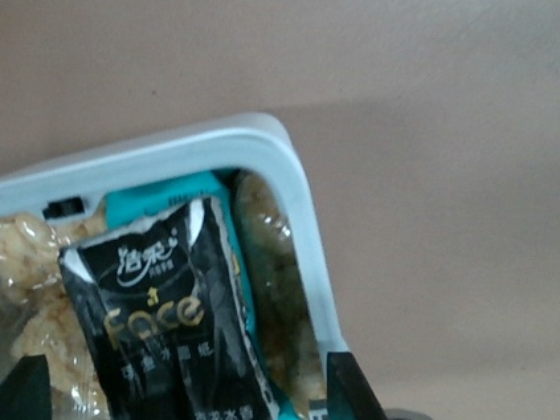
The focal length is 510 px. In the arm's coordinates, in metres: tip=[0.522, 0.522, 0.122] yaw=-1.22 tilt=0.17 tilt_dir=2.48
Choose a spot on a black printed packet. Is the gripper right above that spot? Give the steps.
Black printed packet: at (174, 337)
Going straight down, the gripper lands at: (189, 366)
Offset right in the image ≈ -0.003 m
Offset up in the image ≈ 0.015 m
Image right, in the arm's axes = (cos(yaw), sin(yaw)) = (cos(-1.22), sin(-1.22)) = (0.344, -0.939)
Image up, in the arm's axes = (-sin(yaw), cos(yaw)) = (0.939, 0.344)
Move = offset right * image right + offset up * image up = -0.003 * (0.344, -0.939) + 0.015 * (0.939, 0.344) = (0.013, 0.008) m
Target = tip + move = (0.522, 0.522) + (0.013, 0.008) = (0.535, 0.530) m
Length of the move = sqrt(0.013^2 + 0.008^2) = 0.015 m
Lined up (within 0.02 m)? 0.015 < 0.02, so yes
